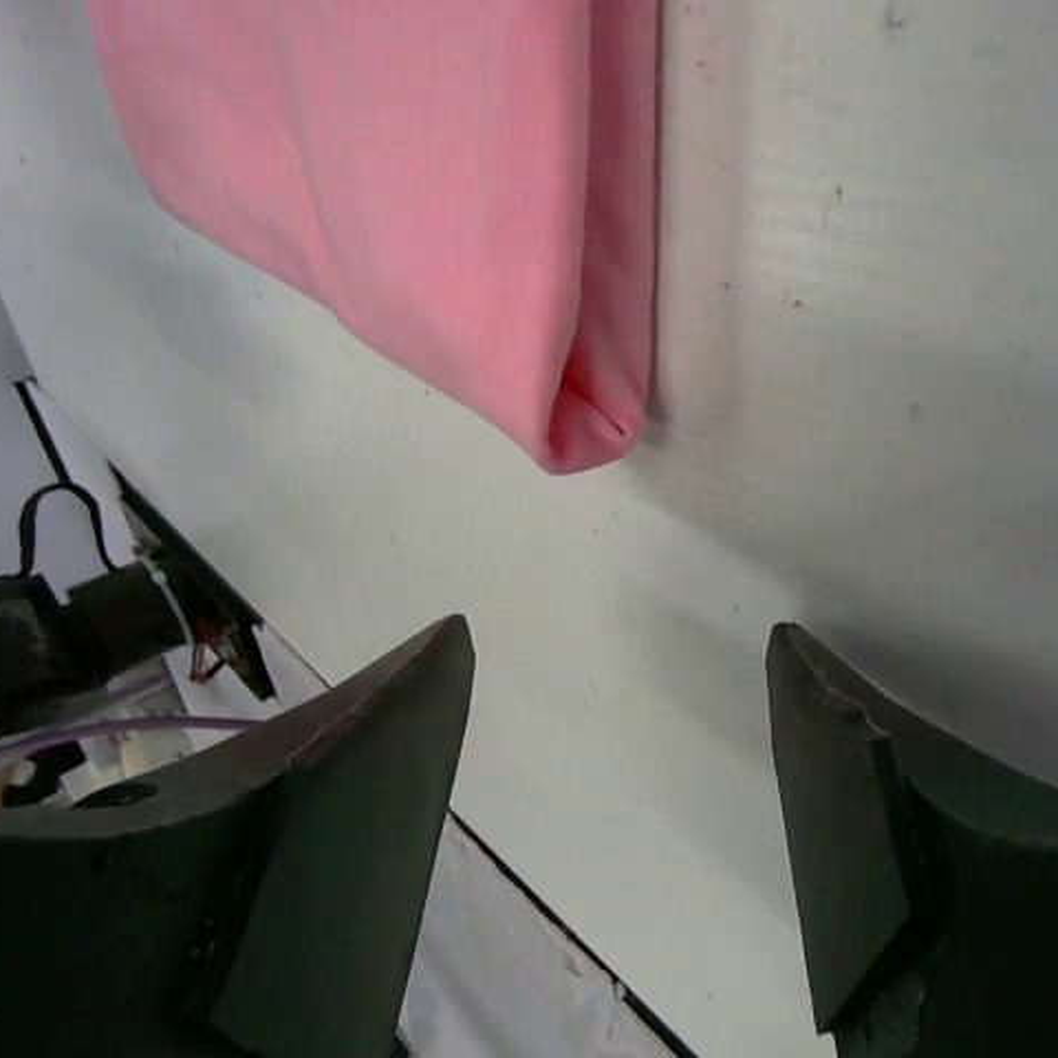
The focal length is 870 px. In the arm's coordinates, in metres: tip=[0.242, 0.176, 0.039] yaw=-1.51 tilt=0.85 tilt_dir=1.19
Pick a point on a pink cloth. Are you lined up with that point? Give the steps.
Pink cloth: pixel (430, 164)
Where the gripper would land if it went straight down: (726, 576)
Offset right in the picture ≈ -0.049 m
Offset up in the picture ≈ 0.070 m
Picture right, in the arm's axes = (cos(yaw), sin(yaw)) = (cos(-1.51), sin(-1.51)) = (0.061, -0.998)
Picture up, in the arm's axes = (-sin(yaw), cos(yaw)) = (0.998, 0.061)
Move = offset right · picture right + offset up · picture up = -0.049 · (0.061, -0.998) + 0.070 · (0.998, 0.061) = (0.067, 0.053) m
Target = tip + move = (0.242, 0.176) + (0.067, 0.053) = (0.309, 0.229) m
Distance to move = √(0.067² + 0.053²) = 0.085 m
Lined up (within 0.02 m)? 0.085 ≥ 0.02, so no
